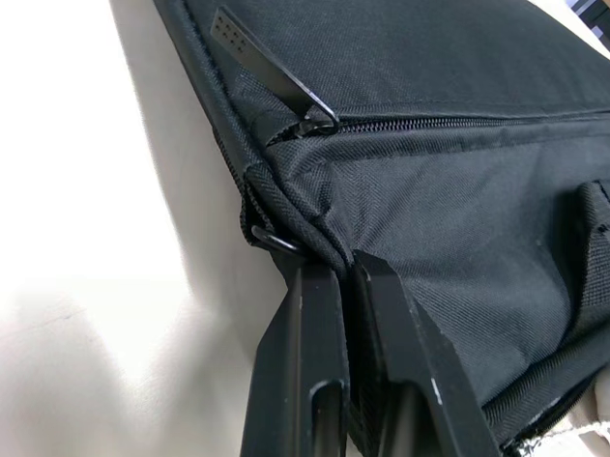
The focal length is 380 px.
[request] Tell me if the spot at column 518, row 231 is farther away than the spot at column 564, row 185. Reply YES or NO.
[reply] NO
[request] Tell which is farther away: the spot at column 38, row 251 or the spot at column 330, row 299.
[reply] the spot at column 38, row 251
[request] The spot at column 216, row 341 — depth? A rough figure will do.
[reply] 110 mm
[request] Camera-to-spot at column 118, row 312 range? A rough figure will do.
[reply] 103 mm
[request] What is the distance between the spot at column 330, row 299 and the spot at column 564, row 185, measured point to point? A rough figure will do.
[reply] 155 mm
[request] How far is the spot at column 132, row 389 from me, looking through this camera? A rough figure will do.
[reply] 96 mm
